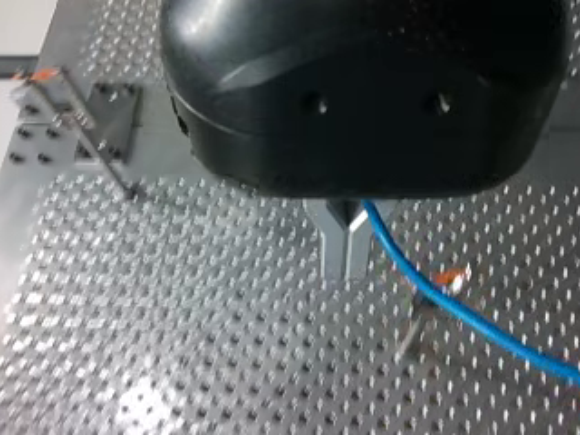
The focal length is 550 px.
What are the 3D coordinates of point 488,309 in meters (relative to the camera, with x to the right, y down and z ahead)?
(0.161, 0.074, 0.445)

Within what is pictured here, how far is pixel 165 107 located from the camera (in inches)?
22.42

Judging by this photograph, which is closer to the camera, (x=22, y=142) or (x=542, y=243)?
(x=542, y=243)

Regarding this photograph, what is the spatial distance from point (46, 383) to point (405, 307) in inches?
11.74

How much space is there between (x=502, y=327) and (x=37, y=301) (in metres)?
0.392

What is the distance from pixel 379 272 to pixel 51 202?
315mm

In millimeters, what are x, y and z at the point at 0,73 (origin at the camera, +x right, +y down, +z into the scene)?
(-337, -168, 655)

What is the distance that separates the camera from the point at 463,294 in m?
0.454

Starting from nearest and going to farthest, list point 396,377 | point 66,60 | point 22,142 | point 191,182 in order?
point 396,377, point 191,182, point 22,142, point 66,60

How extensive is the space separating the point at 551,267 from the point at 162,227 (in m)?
0.340

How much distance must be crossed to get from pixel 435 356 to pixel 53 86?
1.550ft

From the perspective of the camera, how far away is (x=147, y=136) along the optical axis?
1.822ft

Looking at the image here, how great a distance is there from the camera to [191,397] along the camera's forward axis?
0.432 metres

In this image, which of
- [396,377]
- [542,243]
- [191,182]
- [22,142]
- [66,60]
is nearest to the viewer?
[396,377]

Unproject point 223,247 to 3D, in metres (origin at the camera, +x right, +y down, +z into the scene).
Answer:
(-0.059, 0.027, 0.491)

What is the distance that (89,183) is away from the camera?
0.535m

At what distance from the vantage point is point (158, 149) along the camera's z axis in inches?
21.54

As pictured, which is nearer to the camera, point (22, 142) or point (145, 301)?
point (145, 301)

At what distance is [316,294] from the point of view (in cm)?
46.3

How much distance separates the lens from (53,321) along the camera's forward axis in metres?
0.472

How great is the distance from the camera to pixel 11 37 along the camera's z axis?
677 millimetres

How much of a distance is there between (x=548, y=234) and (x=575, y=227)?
2.5 centimetres

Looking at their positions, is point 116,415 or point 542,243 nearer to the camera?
point 116,415
